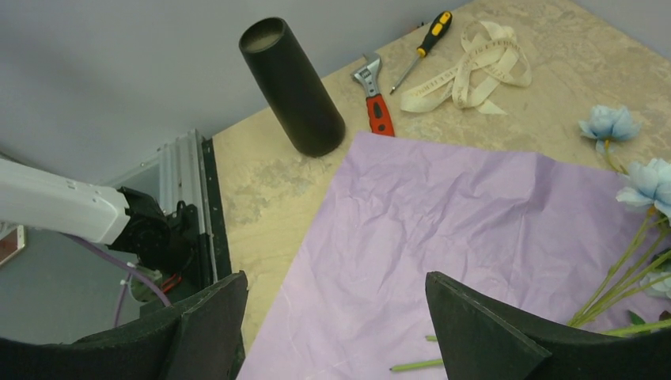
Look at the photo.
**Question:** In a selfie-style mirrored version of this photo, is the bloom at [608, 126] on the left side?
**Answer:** yes

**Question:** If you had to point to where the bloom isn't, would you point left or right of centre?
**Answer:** left

